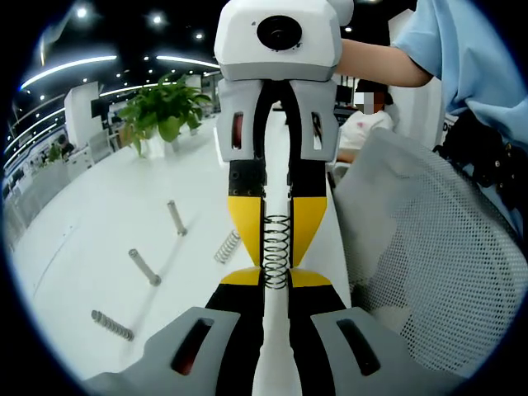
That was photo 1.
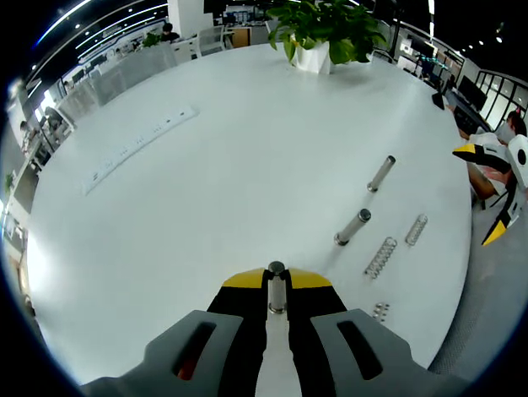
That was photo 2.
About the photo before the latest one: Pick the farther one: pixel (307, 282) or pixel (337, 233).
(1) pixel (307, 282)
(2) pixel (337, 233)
2
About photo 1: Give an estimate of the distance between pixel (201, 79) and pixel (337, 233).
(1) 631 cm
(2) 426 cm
1
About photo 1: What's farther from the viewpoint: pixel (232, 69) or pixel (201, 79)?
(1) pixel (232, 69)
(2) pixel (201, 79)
2
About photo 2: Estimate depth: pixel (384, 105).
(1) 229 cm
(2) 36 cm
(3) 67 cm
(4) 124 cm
2
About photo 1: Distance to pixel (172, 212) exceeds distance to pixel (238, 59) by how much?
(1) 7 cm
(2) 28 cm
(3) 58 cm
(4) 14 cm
4
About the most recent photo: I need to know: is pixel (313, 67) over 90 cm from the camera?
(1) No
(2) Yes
1
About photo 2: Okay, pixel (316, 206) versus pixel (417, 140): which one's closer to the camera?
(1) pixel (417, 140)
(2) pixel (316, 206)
2
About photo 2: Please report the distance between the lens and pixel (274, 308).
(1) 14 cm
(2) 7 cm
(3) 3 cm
1
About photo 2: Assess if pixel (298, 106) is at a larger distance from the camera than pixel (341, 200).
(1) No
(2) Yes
2
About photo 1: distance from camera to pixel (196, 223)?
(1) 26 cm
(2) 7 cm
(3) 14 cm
1
